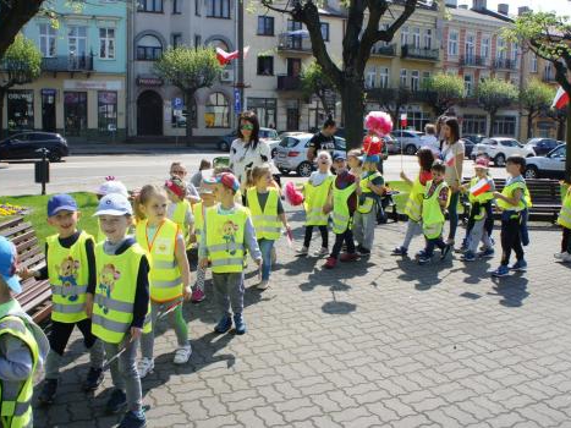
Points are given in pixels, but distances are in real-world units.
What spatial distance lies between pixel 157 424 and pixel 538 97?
5650cm

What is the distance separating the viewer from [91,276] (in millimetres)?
4371

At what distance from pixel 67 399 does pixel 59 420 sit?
12.6 inches

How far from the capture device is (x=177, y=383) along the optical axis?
193 inches

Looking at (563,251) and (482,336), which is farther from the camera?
(563,251)

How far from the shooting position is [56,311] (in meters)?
4.48

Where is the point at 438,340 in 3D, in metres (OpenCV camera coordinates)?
(1.47, 1.21, 6.01)

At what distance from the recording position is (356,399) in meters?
4.70

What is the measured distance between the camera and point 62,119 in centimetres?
4102

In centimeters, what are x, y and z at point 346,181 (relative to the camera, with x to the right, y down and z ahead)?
(84, -45, 863)

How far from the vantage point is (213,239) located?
5.89 meters

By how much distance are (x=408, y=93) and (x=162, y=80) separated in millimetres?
20228

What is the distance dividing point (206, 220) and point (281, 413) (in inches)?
85.1

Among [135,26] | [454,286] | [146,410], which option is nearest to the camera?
[146,410]

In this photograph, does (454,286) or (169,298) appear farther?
(454,286)

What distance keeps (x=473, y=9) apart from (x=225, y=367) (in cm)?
6292

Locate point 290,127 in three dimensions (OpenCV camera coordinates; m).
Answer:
(0.38, -6.73, 48.91)

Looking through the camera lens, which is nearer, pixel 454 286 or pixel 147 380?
pixel 147 380

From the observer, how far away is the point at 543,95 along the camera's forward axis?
179ft

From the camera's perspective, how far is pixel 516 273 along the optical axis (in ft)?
28.4

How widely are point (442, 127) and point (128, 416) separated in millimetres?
7221

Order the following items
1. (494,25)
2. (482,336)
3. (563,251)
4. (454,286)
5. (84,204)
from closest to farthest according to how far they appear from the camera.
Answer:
(482,336) → (454,286) → (563,251) → (84,204) → (494,25)

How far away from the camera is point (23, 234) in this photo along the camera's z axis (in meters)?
6.62
